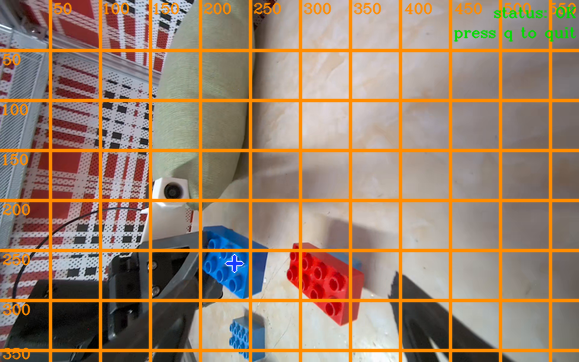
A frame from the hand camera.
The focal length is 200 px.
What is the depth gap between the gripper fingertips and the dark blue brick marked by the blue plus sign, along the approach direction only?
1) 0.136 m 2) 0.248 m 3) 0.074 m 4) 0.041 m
4) 0.041 m
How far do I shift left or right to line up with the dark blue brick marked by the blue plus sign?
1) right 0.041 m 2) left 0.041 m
2) left 0.041 m
